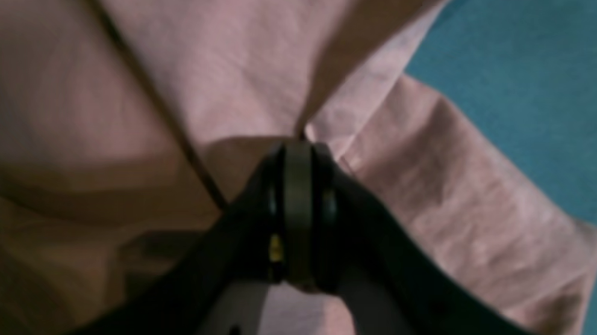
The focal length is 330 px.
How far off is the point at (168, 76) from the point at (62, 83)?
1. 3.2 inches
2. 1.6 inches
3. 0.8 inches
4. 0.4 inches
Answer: 2
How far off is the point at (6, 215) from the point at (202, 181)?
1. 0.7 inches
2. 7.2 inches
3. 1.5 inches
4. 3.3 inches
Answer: 4
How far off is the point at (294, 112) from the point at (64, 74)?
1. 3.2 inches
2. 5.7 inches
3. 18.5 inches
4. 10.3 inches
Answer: 1
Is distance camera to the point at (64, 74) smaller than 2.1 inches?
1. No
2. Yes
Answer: 1
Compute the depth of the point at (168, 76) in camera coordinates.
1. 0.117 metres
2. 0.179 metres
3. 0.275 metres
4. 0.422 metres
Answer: 1
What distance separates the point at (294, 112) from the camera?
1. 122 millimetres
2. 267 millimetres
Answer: 1
